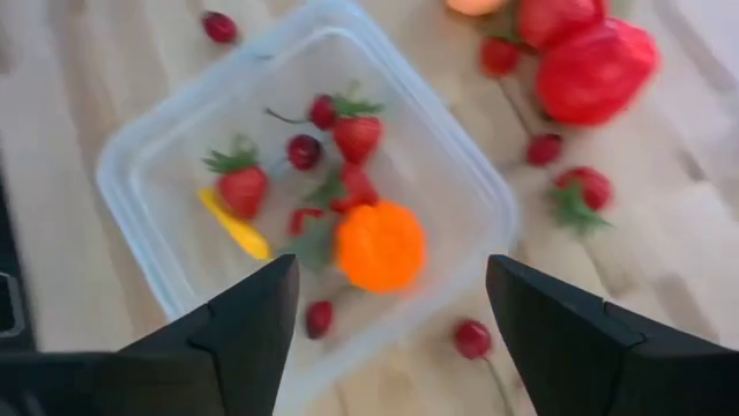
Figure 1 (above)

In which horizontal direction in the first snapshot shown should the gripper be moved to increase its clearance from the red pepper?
Left.
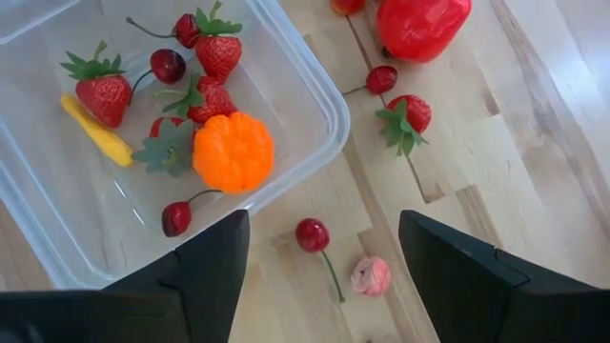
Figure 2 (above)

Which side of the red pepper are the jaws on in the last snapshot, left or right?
Left.
